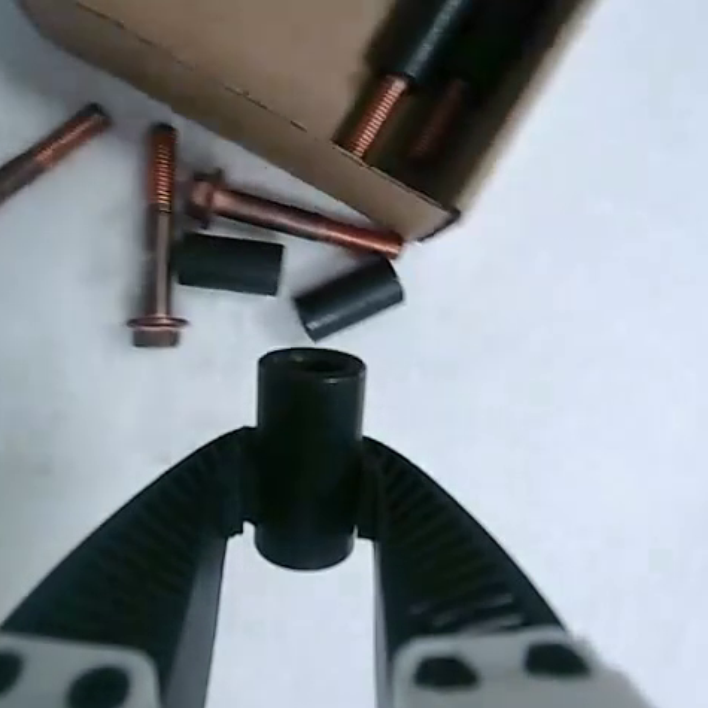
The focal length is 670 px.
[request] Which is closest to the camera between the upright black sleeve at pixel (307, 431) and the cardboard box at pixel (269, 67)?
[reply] the upright black sleeve
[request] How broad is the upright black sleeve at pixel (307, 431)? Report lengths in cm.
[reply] 2.1 cm
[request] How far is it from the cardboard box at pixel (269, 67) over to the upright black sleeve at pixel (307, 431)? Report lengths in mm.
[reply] 157 mm
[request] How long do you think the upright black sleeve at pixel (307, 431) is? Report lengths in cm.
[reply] 4.3 cm
